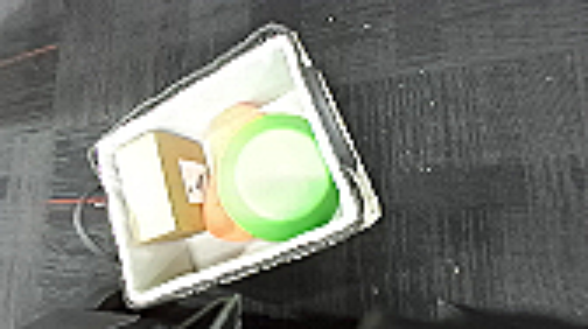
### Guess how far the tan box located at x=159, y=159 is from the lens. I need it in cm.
The depth is 49.0 centimetres.

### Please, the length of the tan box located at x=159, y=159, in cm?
Roughly 17.1 centimetres at its longest.

